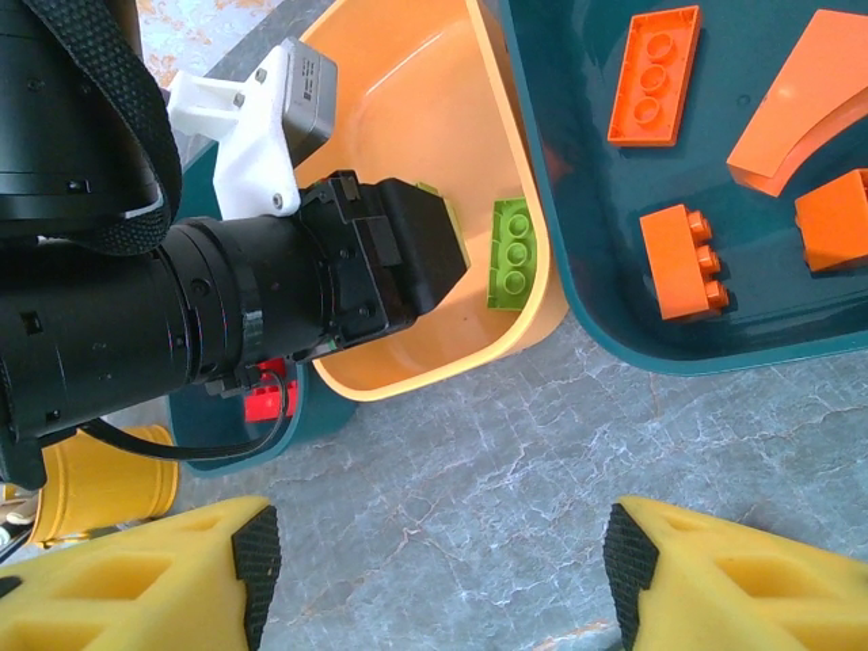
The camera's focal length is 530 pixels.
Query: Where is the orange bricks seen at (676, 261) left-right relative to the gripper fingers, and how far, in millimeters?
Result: Right 101 mm.
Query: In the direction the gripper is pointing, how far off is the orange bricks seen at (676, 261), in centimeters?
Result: About 14.7 cm.
